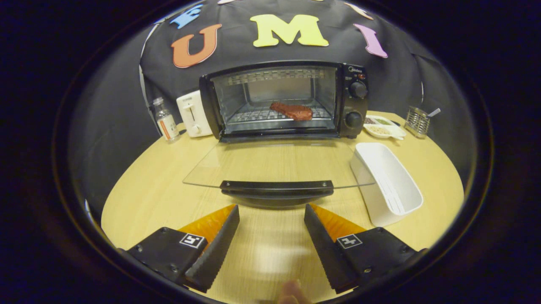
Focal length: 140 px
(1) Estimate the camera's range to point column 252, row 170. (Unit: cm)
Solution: That's 22.8 cm.
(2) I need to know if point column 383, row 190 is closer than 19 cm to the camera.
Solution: yes
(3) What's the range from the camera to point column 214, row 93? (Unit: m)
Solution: It's roughly 0.232 m from the lens.
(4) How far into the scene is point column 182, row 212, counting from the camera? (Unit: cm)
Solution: Roughly 15.3 cm from the viewpoint.
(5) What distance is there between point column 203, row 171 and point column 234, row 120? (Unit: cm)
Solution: Roughly 15.6 cm.
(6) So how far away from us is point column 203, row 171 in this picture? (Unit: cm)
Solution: Approximately 23.6 cm.
